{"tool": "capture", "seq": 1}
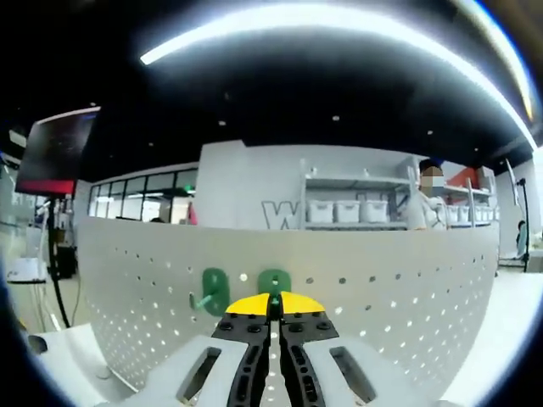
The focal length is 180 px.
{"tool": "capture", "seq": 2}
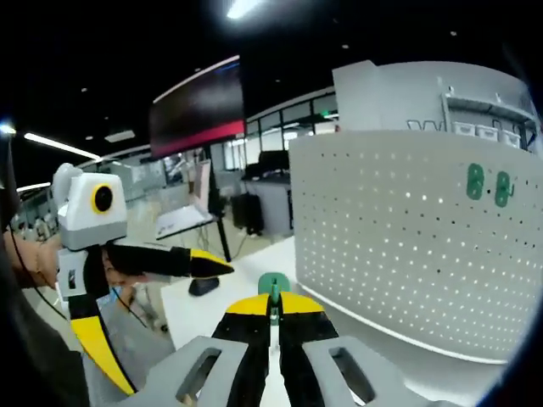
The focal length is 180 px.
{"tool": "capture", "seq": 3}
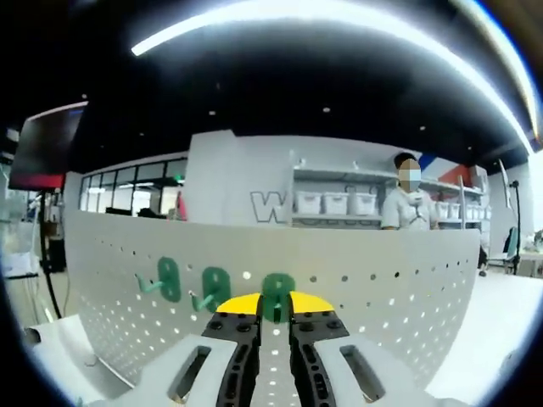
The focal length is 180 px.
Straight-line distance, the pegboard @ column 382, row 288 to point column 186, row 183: 298 cm.
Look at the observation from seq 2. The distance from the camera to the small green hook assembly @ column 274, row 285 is 13 cm.
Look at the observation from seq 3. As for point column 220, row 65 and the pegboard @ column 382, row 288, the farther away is point column 220, row 65.
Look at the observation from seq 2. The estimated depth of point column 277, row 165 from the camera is 299 cm.
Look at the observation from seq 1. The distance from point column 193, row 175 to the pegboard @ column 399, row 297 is 400 cm.
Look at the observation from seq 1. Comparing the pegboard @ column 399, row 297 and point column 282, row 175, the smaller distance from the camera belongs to the pegboard @ column 399, row 297.
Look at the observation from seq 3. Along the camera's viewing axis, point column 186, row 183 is 264 cm out.
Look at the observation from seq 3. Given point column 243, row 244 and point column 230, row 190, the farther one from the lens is point column 230, row 190.
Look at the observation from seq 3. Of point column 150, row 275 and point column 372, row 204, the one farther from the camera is point column 372, row 204.
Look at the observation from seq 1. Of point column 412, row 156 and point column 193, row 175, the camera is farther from point column 193, row 175.
